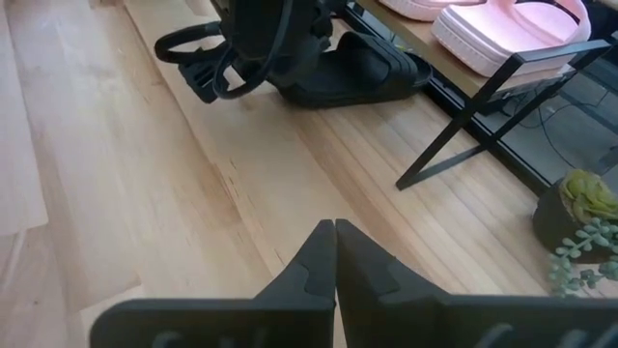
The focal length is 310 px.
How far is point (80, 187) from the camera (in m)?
0.268
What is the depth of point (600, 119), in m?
2.195
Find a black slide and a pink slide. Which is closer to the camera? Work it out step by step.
Black slide: pixel (365, 73), depth ≈ 45.0 cm
Pink slide: pixel (490, 30), depth ≈ 26.3 cm
Depths: 26.3 < 45.0
Closer: pink slide
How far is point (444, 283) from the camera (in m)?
0.304
